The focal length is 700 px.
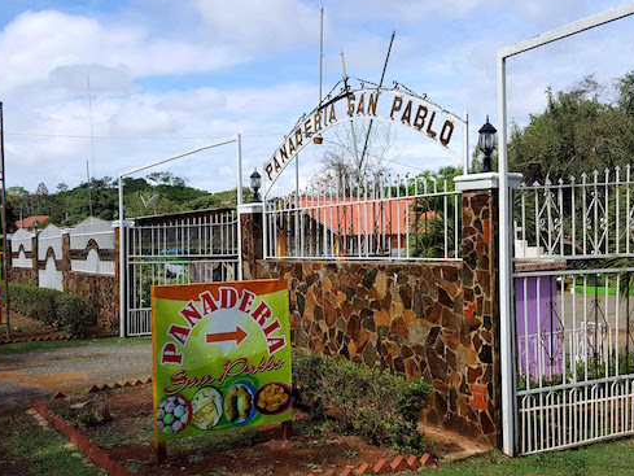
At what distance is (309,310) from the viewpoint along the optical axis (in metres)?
9.31

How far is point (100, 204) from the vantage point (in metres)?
59.1

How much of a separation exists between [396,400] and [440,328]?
1.02m

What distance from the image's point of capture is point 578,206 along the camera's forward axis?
17.0 meters

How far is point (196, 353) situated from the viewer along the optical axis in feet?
21.6

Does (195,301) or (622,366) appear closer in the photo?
(195,301)

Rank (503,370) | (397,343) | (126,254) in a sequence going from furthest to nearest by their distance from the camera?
1. (126,254)
2. (397,343)
3. (503,370)

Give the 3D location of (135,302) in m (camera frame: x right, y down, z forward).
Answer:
(-3.92, 1.40, 14.86)

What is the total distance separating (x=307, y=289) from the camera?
929 centimetres

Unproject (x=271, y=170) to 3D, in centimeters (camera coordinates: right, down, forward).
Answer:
(-67, -99, 1025)

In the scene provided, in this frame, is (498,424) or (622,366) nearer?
(498,424)

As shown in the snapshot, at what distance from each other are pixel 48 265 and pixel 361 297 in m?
15.9

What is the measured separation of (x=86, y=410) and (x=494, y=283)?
471 centimetres

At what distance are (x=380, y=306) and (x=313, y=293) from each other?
1519 mm

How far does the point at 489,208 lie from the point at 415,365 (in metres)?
1.93

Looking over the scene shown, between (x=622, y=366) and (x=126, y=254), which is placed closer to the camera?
(x=622, y=366)

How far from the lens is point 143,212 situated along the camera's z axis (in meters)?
44.1

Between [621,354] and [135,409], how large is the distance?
20.3 ft

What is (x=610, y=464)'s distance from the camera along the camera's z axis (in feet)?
20.1

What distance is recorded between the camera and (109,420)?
7638 mm

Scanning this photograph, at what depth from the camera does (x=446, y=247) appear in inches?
276

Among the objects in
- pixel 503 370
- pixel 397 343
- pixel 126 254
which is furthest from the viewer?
pixel 126 254

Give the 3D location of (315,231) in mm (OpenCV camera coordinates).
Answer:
(-20, -84, 9191)
